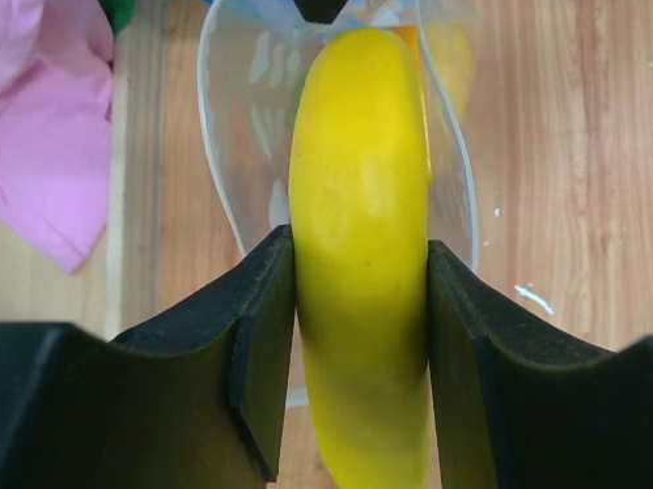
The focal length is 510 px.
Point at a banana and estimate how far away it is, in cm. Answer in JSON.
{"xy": [359, 149], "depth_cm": 12.2}
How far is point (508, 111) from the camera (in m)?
0.412
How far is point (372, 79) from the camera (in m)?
0.130
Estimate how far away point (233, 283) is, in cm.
10.1
